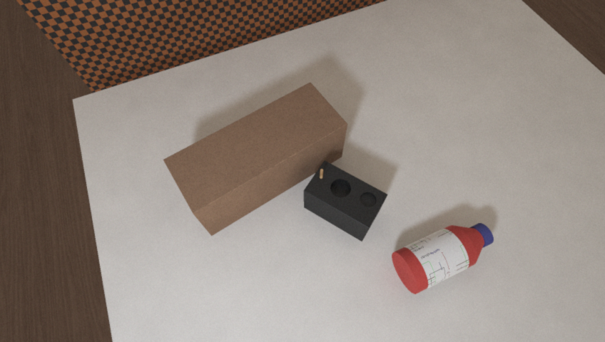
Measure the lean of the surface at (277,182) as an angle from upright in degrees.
0 degrees
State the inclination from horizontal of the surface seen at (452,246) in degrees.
1 degree
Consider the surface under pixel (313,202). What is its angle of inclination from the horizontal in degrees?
90 degrees
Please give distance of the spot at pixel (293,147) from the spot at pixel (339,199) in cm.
8.9 centimetres
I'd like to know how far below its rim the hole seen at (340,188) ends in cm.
1.5 centimetres
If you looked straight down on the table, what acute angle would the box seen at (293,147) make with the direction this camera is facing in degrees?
58 degrees
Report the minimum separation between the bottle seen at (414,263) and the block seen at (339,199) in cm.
4.1 centimetres
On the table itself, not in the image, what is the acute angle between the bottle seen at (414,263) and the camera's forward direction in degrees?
67 degrees
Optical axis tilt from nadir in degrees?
27 degrees
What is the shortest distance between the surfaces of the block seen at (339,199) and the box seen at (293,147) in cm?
1.5 centimetres
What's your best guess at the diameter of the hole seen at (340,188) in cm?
2.7 centimetres
